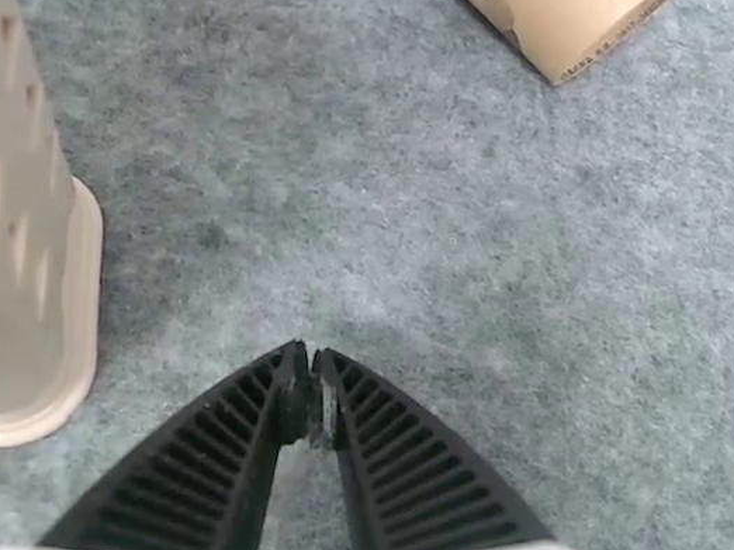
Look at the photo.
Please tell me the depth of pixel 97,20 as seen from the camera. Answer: Around 197 millimeters.
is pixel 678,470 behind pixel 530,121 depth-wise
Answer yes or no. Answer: no
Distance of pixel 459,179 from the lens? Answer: Depth: 206 millimeters.
